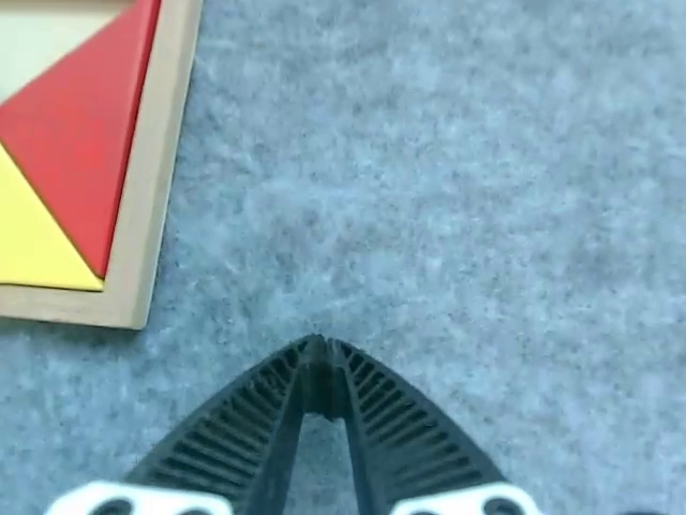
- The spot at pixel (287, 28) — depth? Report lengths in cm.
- 15.5 cm
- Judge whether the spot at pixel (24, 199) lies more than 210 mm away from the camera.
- no
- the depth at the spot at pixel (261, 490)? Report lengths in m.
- 0.081 m
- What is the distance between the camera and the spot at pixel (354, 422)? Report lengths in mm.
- 96 mm
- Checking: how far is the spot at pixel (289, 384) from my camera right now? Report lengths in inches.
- 4.1 in
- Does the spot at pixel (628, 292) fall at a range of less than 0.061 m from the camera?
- no
